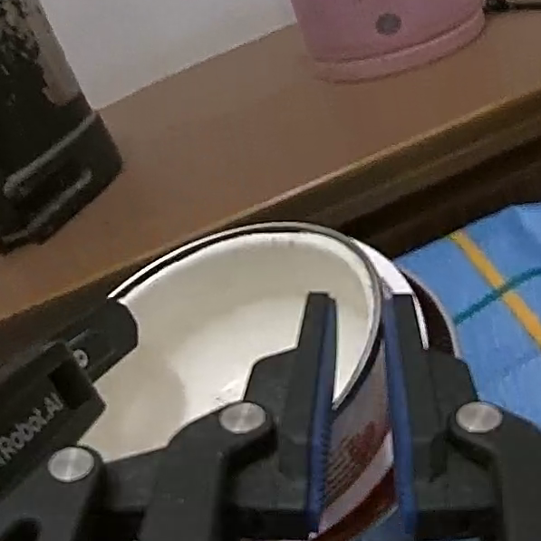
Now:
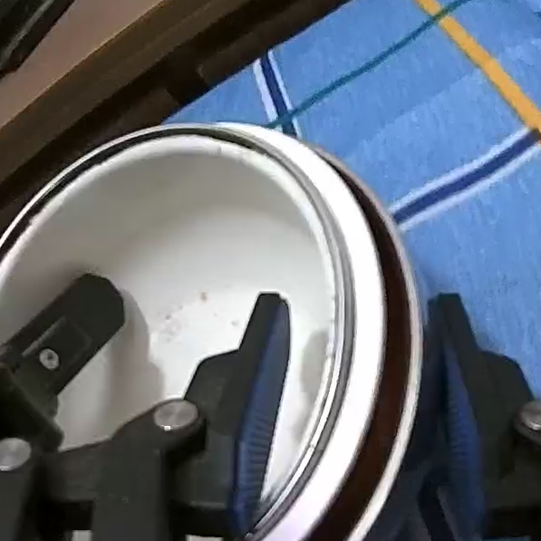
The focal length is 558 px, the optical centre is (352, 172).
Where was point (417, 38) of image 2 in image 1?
[481, 311]
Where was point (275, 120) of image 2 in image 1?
hidden
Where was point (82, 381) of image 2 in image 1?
out of view
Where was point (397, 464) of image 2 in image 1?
moved
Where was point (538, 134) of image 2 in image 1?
out of view
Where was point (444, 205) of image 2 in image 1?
hidden
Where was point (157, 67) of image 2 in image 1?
hidden
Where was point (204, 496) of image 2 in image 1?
on the gripper
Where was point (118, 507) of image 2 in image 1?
on the gripper
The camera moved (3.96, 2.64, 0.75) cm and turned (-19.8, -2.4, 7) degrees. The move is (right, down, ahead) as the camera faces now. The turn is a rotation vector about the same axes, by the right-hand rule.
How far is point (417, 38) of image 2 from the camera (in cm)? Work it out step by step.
In image 1: (481, 311)
Lens distortion: too large to triangulate
Depth ≈ 22.3 cm
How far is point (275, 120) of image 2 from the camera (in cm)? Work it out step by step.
In image 1: hidden, so can't triangulate
Depth ≈ 23.5 cm
